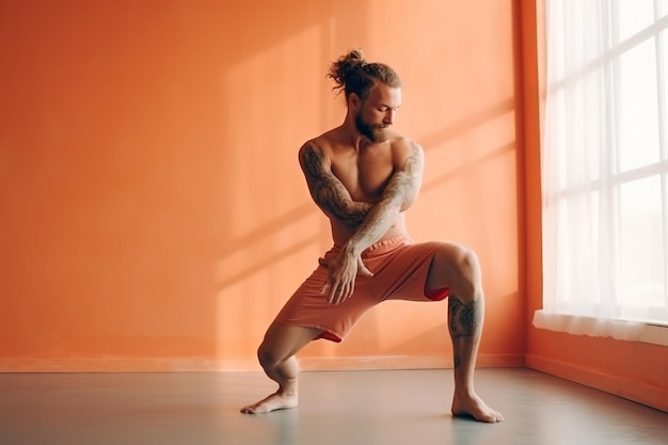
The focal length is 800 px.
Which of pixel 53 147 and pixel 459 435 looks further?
pixel 53 147

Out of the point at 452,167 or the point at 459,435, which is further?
the point at 452,167

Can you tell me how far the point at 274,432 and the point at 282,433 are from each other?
3cm

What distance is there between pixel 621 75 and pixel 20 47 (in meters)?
3.32

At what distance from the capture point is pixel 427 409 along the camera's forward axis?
3.01m

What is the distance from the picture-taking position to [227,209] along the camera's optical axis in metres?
4.66

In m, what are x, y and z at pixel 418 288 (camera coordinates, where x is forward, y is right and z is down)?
(2.80, 0.30, 0.23)

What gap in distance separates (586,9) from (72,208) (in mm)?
2958

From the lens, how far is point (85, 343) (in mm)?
4516

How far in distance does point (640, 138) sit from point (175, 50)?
2.72 metres

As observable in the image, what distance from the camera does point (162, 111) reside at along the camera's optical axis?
4695 mm

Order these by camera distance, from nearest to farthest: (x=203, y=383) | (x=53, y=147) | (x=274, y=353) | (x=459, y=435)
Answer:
1. (x=459, y=435)
2. (x=274, y=353)
3. (x=203, y=383)
4. (x=53, y=147)

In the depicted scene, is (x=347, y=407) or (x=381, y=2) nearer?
(x=347, y=407)

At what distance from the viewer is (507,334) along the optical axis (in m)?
4.70

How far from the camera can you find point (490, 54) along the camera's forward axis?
4.85 meters

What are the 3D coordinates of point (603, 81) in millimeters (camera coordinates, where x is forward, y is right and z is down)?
(3535, 1188, -621)

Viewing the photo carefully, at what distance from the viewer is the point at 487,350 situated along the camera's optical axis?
184 inches

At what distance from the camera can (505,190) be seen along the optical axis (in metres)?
4.77

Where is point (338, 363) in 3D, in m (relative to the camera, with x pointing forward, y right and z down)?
(4.59, 0.03, 0.81)

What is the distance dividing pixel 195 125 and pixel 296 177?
0.66 metres

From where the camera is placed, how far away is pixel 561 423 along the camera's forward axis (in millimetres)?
2705

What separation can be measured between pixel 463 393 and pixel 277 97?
252 cm

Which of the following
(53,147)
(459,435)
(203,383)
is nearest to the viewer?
(459,435)
